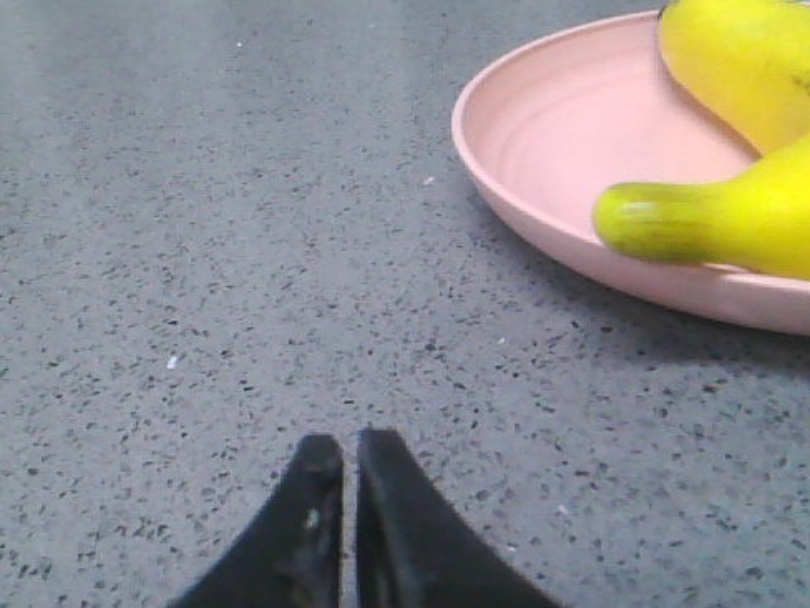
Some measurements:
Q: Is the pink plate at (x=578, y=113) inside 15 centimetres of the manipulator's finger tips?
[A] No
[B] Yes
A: A
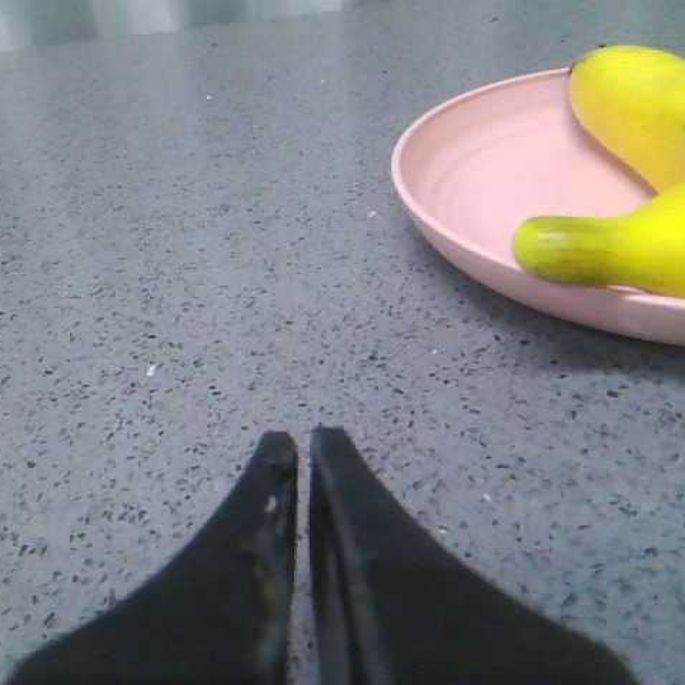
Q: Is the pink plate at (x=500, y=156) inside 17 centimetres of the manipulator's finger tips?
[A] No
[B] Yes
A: A
